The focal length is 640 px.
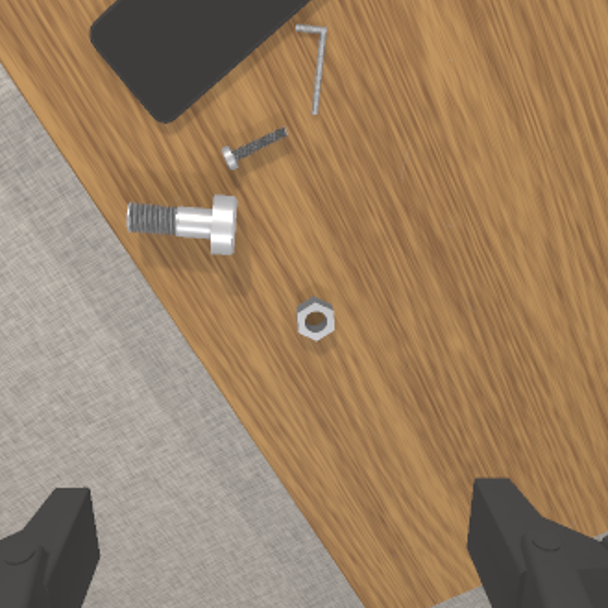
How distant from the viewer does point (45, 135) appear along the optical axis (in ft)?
4.041

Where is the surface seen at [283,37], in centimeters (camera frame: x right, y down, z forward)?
(-1.3, -16.2, 40.4)

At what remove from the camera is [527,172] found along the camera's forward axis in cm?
44.5

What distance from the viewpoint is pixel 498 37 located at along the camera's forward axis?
1.359 ft

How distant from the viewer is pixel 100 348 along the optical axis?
1.390m

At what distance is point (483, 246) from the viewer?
46.1 centimetres

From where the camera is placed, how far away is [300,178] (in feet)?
1.425

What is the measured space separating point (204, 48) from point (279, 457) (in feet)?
0.989

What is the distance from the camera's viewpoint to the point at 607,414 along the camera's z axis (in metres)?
0.519

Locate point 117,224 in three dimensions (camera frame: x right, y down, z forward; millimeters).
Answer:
(-126, -53, 435)

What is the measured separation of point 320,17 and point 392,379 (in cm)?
25.5

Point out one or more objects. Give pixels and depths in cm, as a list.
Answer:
- bolt [189,222]: 41.0 cm
- hex key [320,60]: 40.7 cm
- nut [320,328]: 46.4 cm

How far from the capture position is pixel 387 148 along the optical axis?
43.2 centimetres
